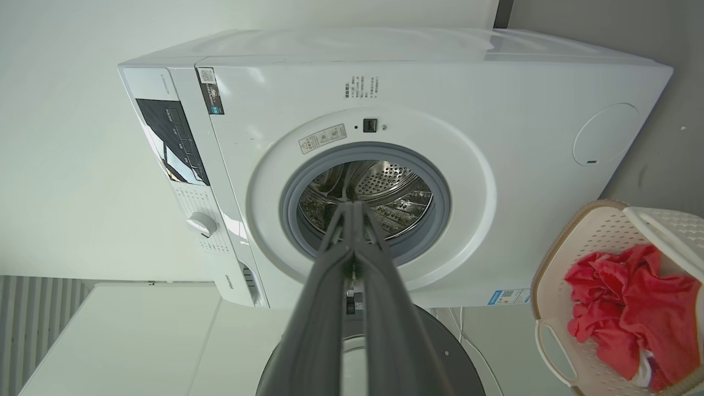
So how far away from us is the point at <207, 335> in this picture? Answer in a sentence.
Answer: Along the camera's viewing axis, the point at <207, 335> is 115.6 cm out.
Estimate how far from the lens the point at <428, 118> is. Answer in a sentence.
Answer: The distance from the camera to the point at <428, 118> is 42.5 cm.
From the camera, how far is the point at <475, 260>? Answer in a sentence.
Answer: In camera coordinates, the point at <475, 260> has a depth of 61.2 cm.
